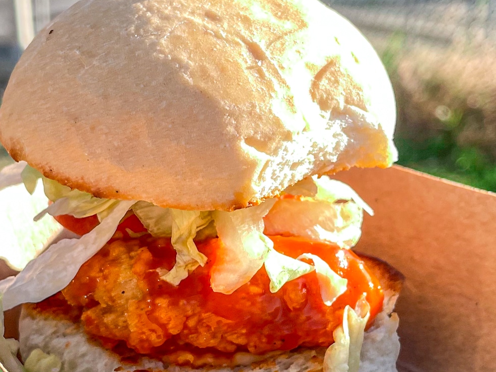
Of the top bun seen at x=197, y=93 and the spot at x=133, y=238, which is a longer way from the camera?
spot at x=133, y=238

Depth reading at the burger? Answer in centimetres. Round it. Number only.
22

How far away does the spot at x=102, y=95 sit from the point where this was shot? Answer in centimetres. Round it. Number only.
20

